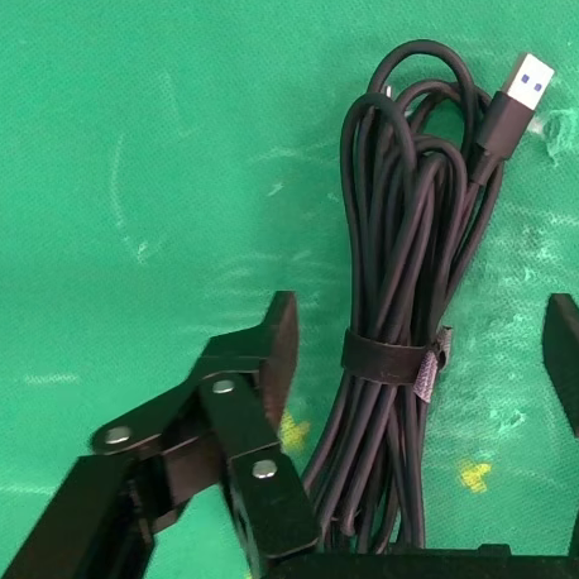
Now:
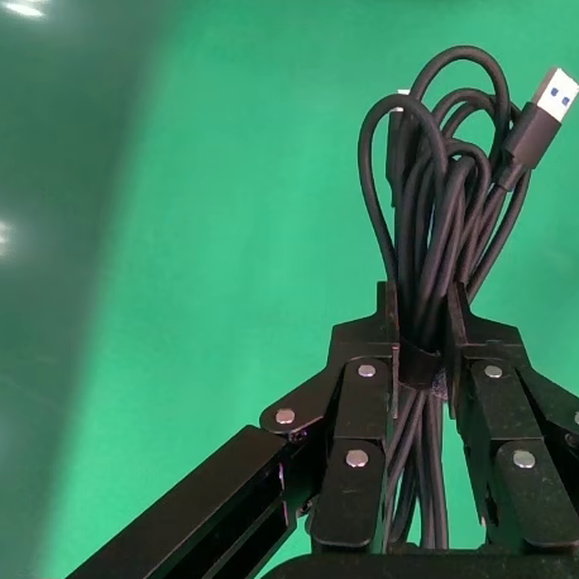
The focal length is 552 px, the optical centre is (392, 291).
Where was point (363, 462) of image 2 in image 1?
on the gripper
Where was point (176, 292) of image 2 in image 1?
out of view
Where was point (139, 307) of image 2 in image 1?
out of view
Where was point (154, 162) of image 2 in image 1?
out of view
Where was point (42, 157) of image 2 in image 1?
out of view
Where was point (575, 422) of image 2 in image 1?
on the gripper
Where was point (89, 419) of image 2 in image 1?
out of view
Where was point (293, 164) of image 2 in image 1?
out of view
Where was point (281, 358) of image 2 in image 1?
out of view
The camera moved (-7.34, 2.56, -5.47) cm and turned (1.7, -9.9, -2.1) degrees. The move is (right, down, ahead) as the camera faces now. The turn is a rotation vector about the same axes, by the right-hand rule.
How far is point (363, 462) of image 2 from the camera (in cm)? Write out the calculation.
Match in image 1: it moves with the camera, so can't triangulate
Estimated depth ≈ 9.2 cm
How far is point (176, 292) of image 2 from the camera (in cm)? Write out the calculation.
Match in image 1: out of view, so can't triangulate
Estimated depth ≈ 27.8 cm
